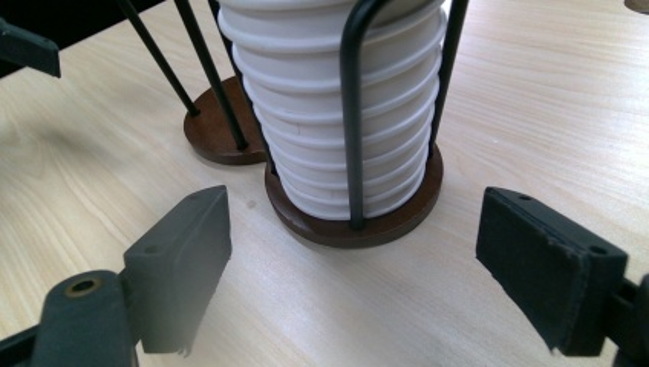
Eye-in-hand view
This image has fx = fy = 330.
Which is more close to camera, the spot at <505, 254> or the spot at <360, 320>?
the spot at <505, 254>
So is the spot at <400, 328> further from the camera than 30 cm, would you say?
no
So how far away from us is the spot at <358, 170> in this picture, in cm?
about 14 cm
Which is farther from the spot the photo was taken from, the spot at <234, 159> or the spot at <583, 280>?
the spot at <234, 159>
